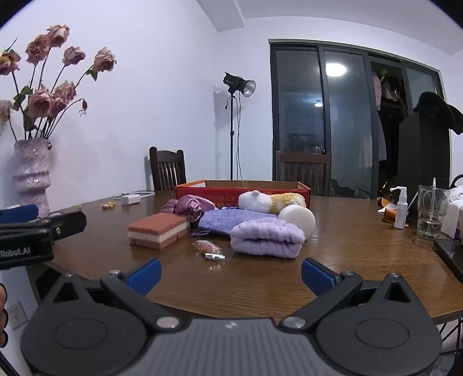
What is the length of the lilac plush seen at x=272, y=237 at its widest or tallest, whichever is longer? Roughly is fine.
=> 0.10 meters
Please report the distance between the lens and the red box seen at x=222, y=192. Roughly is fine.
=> 0.50 meters
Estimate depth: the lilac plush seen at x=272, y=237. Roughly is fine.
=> 0.28 meters
